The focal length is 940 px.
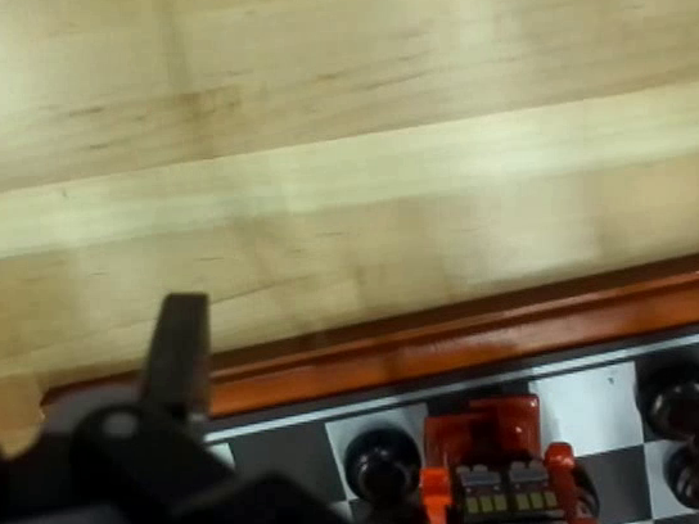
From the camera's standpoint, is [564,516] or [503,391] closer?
[564,516]

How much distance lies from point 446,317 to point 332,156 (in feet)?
0.255

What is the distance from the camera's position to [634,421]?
1.223 ft

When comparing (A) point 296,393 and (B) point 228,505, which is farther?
(A) point 296,393

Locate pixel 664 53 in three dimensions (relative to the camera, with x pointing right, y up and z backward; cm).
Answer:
(11.1, 7.4, -33.7)

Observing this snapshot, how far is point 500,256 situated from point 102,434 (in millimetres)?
274

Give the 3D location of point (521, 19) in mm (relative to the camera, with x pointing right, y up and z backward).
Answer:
(60, 85, -330)

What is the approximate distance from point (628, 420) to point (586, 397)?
20 millimetres

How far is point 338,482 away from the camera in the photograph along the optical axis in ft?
1.256

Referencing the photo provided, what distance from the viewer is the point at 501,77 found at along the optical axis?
1.111ft

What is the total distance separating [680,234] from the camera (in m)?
0.366

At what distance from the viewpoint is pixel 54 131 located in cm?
34.1

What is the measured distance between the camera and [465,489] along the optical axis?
0.317m

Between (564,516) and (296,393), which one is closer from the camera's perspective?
(564,516)

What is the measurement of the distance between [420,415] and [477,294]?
52 millimetres

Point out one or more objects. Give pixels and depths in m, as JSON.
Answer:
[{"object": "chess board", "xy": [631, 311], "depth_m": 0.358}]

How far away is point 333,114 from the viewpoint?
13.47 inches

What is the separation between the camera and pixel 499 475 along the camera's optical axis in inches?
12.70
